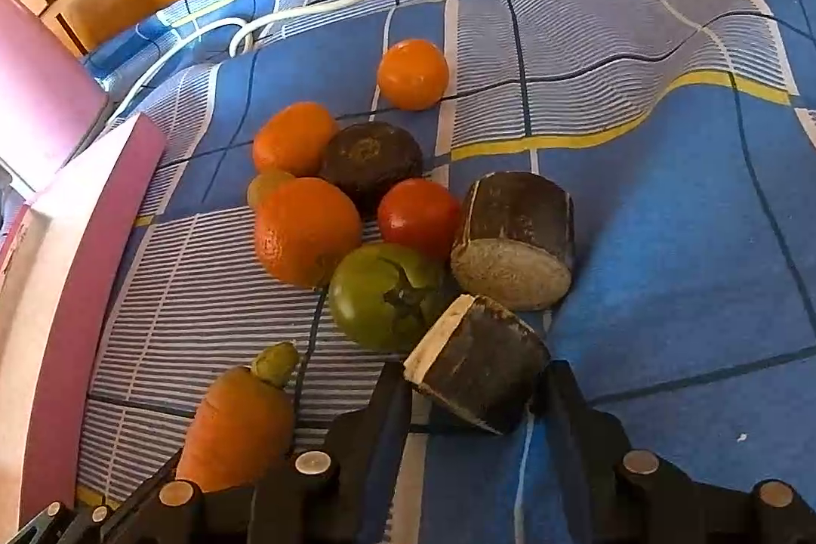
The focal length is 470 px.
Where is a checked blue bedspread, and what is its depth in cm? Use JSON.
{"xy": [786, 251], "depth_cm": 12.7}
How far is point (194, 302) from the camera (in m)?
0.179
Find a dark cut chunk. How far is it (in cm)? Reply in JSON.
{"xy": [481, 374], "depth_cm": 10.6}
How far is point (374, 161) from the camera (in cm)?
17.4
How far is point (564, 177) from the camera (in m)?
0.172
